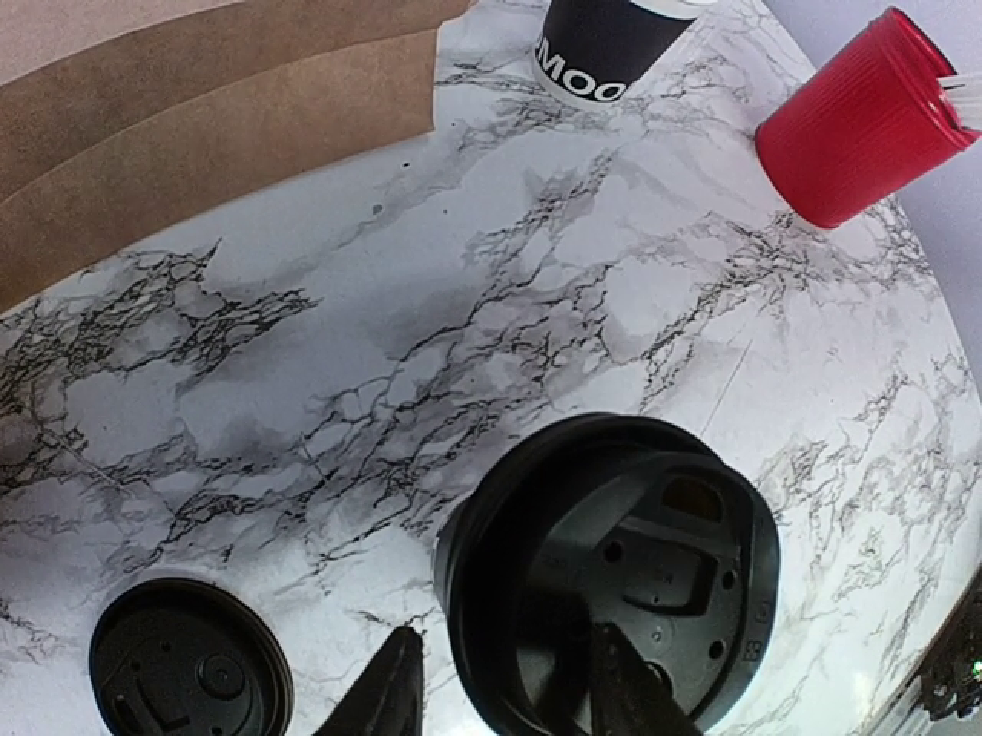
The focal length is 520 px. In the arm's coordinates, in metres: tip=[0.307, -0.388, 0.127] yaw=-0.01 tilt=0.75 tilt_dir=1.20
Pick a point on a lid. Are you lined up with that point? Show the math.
Lid: pixel (616, 591)
Going straight down, the gripper lands at: (505, 647)
Error right in the picture ≈ 0.022 m
Error up in the picture ≈ 0.010 m
Picture right, in the arm's axes = (cos(yaw), sin(yaw)) = (cos(-0.01), sin(-0.01)) = (1.000, -0.010)
Picture up, in the arm's axes = (-sin(yaw), cos(yaw)) = (0.010, 1.000)
Move = error right · picture right + error up · picture up = 0.022 · (1.000, -0.010) + 0.010 · (0.010, 1.000) = (0.022, 0.010) m
Goal = tip + move = (0.307, -0.388) + (0.022, 0.010) = (0.329, -0.378) m
Distance to move = √(0.022² + 0.010²) = 0.024 m
Lined up (within 0.02 m)? 0.024 ≥ 0.02, so no
